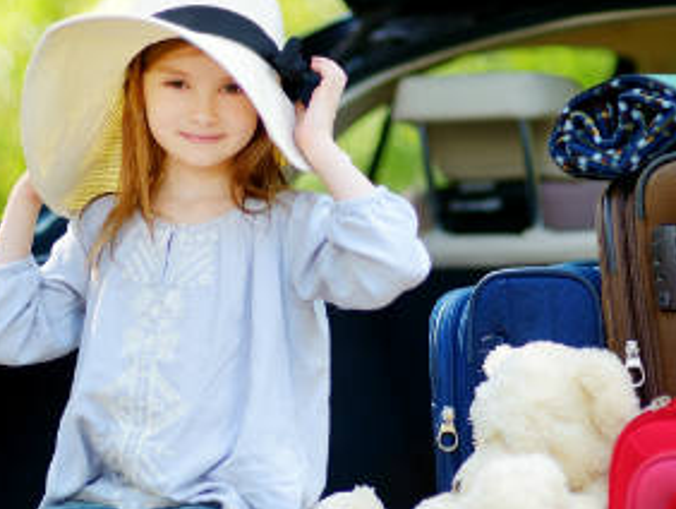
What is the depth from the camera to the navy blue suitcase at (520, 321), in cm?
227.0
